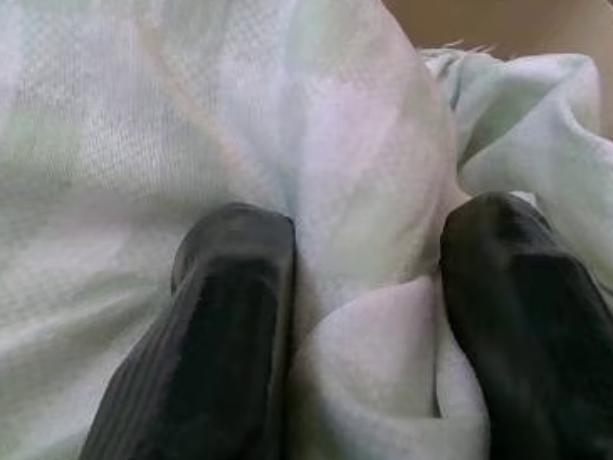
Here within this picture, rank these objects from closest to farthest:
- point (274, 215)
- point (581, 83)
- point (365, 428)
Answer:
point (365, 428)
point (274, 215)
point (581, 83)

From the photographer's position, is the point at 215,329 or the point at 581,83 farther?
the point at 581,83

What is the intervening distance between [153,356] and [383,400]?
0.074ft

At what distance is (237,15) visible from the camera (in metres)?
0.10

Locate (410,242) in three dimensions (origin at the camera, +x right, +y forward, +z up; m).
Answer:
(0.013, 0.084, -0.002)

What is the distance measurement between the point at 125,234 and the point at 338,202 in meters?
0.03

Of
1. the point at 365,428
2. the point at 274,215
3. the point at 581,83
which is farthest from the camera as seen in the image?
the point at 581,83

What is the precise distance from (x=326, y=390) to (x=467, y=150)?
7.0 cm

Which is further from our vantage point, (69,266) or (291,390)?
(69,266)

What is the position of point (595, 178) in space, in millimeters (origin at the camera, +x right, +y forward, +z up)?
(45, 104, 8)

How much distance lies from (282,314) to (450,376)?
19 mm

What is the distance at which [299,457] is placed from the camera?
6.7cm

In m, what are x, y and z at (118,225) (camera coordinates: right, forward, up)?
(-0.026, 0.095, 0.001)

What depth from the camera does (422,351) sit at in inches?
2.97

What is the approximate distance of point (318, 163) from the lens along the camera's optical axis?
86mm

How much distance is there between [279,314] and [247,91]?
0.125 ft

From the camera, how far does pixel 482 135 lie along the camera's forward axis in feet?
0.40

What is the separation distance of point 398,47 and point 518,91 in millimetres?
34

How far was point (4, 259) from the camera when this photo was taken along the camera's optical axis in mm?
88

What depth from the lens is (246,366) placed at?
0.06 metres

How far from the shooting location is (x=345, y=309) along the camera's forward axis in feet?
0.24

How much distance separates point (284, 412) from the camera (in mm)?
68
